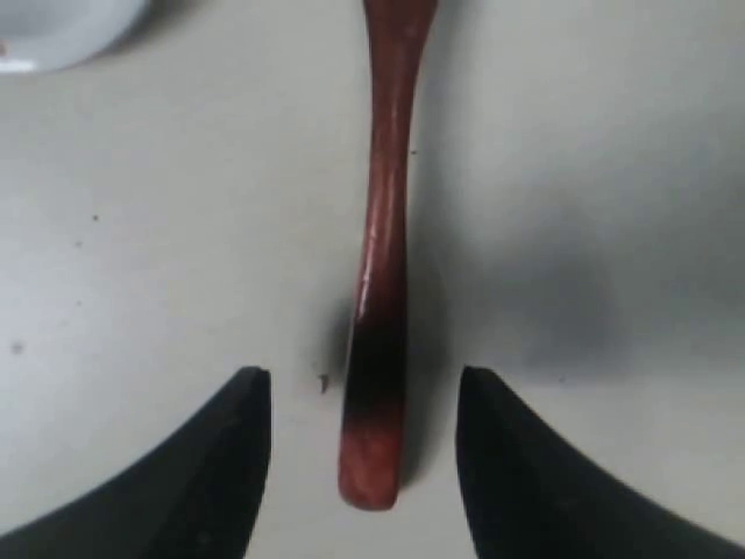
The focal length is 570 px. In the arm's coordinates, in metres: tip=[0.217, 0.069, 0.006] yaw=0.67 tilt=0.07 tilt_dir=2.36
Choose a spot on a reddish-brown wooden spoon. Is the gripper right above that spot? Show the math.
Reddish-brown wooden spoon: at (399, 23)
Going straight down, the gripper lands at: (368, 372)
Gap right in the image: about 0.005 m
Gap up in the image: about 0.077 m
Image right, in the arm's axes = (cos(yaw), sin(yaw)) = (cos(0.67), sin(0.67)) = (0.784, 0.621)
Image up, in the arm's axes = (-sin(yaw), cos(yaw)) = (-0.621, 0.784)
Move = gap right * image right + gap up * image up = 0.005 * (0.784, 0.621) + 0.077 * (-0.621, 0.784) = (-0.044, 0.063) m
New position = tip + move = (0.217, 0.069) + (-0.044, 0.063) = (0.173, 0.132) m
Length of the move = sqrt((-0.044)^2 + 0.063^2) = 0.077 m
Lined up (within 0.02 m)? 0.077 >= 0.02, so no
